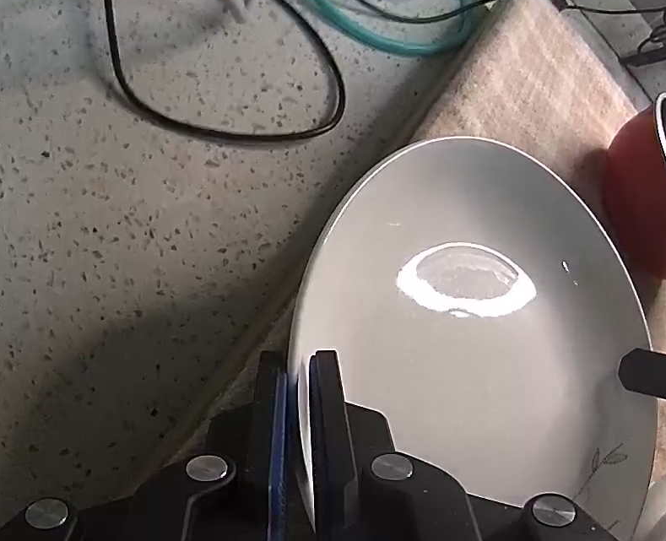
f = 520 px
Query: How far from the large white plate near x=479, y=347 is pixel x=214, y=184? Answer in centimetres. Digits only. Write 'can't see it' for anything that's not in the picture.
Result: 11.8
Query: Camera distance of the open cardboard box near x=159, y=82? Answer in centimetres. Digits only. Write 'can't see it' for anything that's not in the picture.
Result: can't see it
